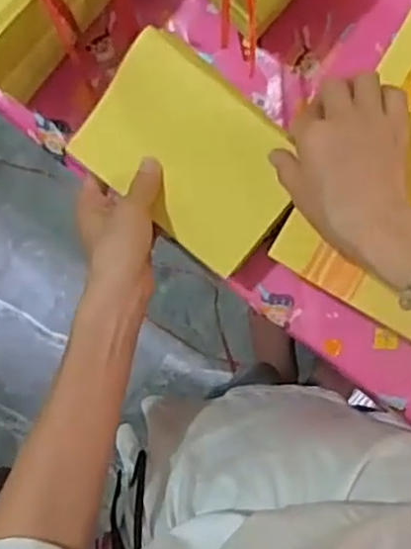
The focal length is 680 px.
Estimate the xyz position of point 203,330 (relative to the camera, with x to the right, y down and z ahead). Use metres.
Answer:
(-0.004, 0.116, 1.375)

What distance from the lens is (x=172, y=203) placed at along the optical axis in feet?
1.79

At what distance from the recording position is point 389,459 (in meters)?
0.46

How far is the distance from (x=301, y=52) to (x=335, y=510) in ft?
1.26

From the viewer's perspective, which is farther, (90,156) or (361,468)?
(90,156)

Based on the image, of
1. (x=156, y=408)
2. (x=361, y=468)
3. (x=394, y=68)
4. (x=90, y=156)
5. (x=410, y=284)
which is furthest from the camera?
(x=156, y=408)

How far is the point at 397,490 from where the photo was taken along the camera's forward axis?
0.44 meters

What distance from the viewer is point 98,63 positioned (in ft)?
2.00

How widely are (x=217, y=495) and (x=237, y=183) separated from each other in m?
0.24

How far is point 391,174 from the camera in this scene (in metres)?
0.43

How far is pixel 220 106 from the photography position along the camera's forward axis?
0.53 m

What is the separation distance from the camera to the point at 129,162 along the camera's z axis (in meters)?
0.54

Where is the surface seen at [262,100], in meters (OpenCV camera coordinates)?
(0.049, -0.147, 0.591)

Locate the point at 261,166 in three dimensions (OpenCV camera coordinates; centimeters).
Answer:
(4.4, -8.2, 53.1)

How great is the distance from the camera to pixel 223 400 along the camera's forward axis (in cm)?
61.2

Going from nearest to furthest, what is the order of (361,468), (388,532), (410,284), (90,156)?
(388,532) → (410,284) → (361,468) → (90,156)

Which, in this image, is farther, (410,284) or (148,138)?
(148,138)

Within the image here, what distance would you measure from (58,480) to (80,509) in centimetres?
2.3

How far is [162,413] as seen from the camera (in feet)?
1.99

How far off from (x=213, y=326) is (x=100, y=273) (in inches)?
35.65

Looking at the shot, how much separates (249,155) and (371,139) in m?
0.12
